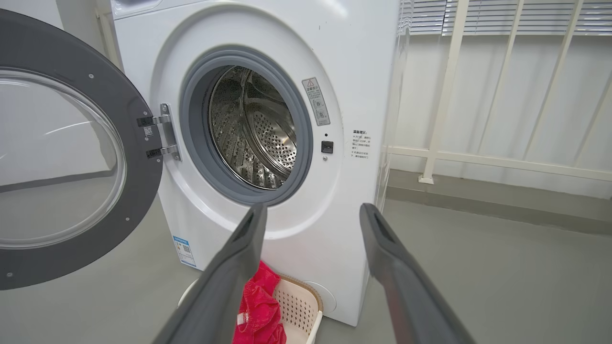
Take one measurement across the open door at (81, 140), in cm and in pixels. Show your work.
True size ≈ 48.5 cm
Edges: (81, 40), (81, 268)
Size in pixels = 268 - 40 = 228 px
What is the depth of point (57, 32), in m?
0.405
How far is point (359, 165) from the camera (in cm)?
44.4
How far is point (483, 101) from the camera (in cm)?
120.3
